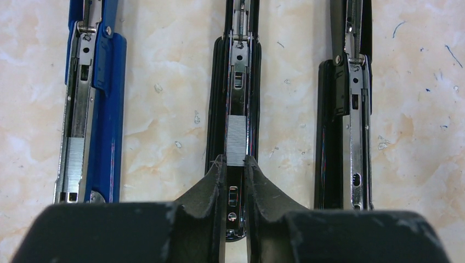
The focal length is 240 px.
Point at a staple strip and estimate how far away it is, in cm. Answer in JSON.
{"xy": [237, 139], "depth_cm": 15.9}
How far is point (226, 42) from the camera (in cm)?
16.3
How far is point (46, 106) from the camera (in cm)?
18.0
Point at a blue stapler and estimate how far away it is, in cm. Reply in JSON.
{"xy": [106, 109], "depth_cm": 17.4}
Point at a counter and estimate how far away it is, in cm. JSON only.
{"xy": [165, 109], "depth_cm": 18.6}
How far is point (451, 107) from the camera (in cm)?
20.1
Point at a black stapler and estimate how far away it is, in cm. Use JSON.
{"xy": [328, 121], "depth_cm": 18.2}
